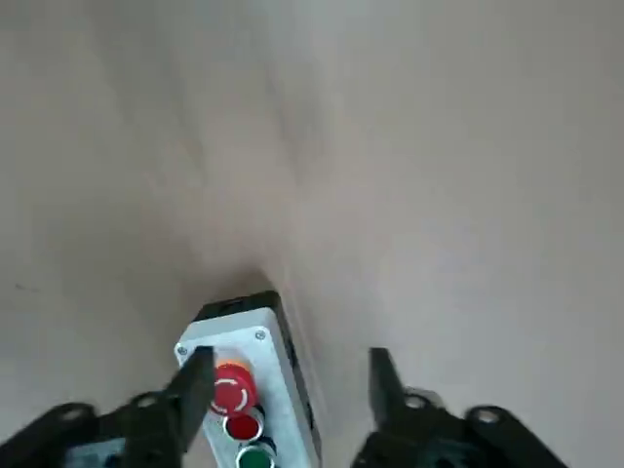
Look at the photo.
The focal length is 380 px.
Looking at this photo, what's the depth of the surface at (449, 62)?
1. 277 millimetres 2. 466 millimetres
1

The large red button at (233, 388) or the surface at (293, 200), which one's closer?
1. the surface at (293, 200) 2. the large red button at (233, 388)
2

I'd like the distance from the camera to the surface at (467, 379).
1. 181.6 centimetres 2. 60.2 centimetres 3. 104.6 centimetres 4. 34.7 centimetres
4

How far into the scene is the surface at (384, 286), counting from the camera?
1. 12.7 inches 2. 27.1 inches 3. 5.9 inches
1

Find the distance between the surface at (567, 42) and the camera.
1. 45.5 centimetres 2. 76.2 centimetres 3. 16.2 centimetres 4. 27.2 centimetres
4

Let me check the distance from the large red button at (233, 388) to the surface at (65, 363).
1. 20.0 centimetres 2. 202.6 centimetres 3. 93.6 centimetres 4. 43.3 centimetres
1

